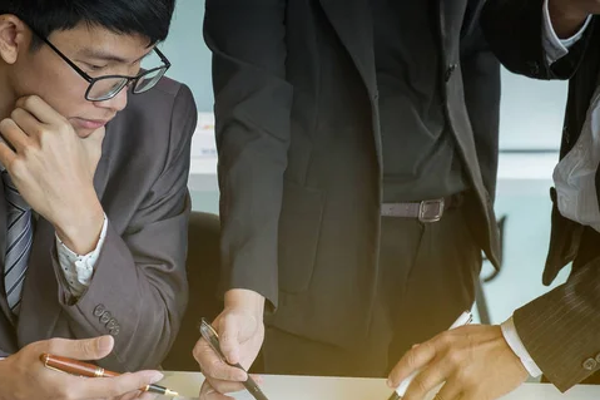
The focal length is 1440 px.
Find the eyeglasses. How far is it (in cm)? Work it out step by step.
Location: (114, 80)
Endpoints: (34, 34), (157, 83)
Apparent size = sqrt((157 - 34)**2 + (83 - 34)**2) = 132 px
Physical size ~ 14.6 cm
Depth = focal length * physical size / apparent size = 1440 * 14.6 / 132 = 159.3 cm
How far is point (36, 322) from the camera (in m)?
1.693
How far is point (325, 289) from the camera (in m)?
1.871
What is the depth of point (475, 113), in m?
1.881
